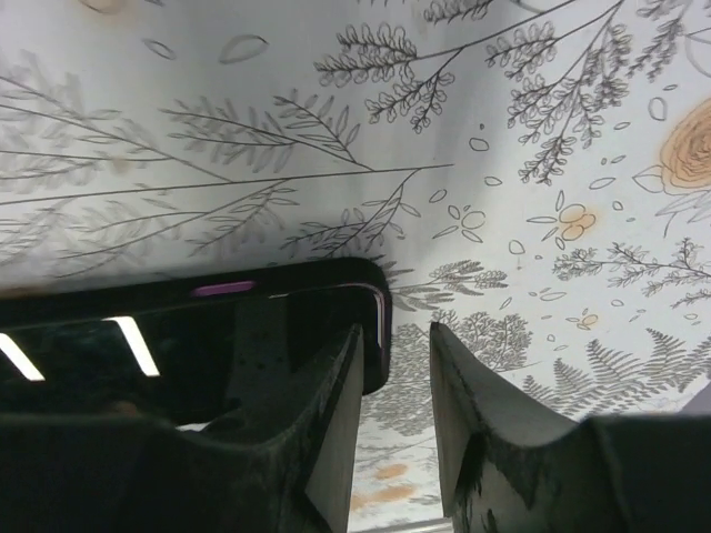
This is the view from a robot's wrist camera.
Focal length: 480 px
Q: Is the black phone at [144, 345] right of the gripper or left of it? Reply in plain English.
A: Relative to my fingers, the black phone at [144, 345] is on my left.
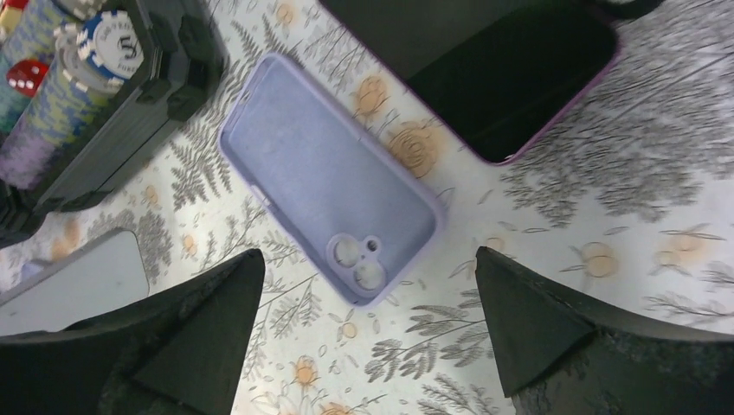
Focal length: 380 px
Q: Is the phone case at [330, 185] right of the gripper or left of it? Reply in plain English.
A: Relative to my fingers, the phone case at [330, 185] is on my left.
